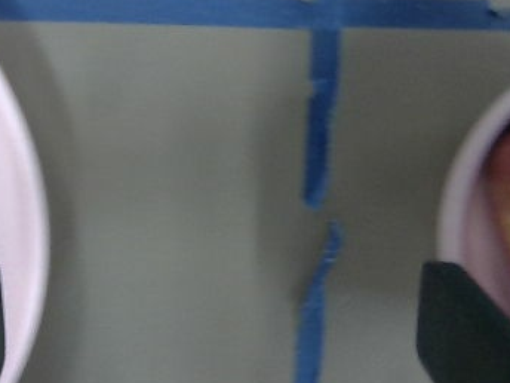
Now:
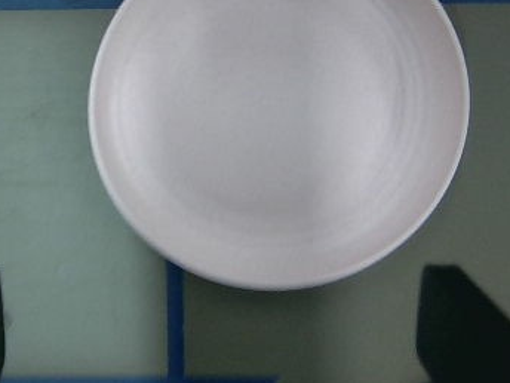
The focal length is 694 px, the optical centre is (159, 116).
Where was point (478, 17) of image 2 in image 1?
[79, 46]
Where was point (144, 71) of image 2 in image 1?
out of view
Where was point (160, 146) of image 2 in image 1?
out of view
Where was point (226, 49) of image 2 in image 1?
out of view
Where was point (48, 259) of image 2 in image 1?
out of view
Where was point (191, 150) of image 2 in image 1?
out of view
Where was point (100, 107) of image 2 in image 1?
out of view
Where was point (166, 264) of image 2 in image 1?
out of view
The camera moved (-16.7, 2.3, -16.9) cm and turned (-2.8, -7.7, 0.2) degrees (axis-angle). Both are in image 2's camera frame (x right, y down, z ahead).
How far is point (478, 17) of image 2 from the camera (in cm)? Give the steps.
Match in image 1: (79, 46)
Lens distortion: small
With the camera's turn undone = (79, 46) rotated by (2.8, 7.7, -0.2) degrees = (172, 12)
Disparity in x = 172 − 478 = -306 px
Pixels from centre = 172 − 159 = 13 px
Depth = (focal length × move right − pixels from centre × move ahead) ÷ disparity = (694 × (-16.7) − 13 × (-16.9)) ÷ (-306) = (-11589.8 − (-219.7)) ÷ (-306) = -11370.1 ÷ (-306) = 37.2 cm
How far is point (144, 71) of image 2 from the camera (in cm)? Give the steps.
Match in image 1: out of view, so can't triangulate
Depth by eye ≈ 37.2 cm
